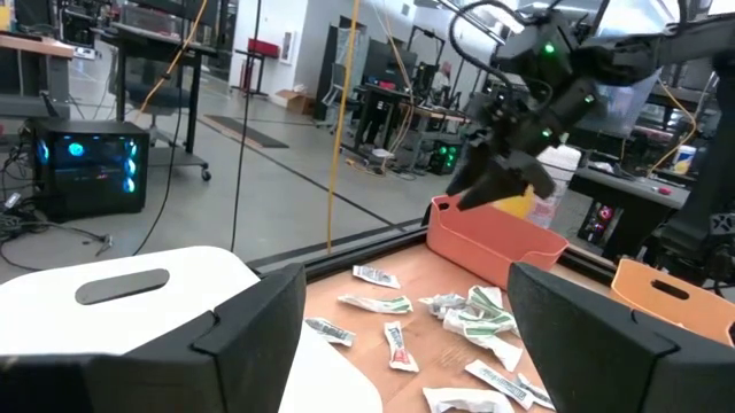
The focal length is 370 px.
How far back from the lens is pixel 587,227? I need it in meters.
3.38 metres
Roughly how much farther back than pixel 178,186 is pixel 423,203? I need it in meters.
1.03 metres
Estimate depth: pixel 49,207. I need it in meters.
1.74 metres
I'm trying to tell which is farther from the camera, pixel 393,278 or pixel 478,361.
Pixel 393,278
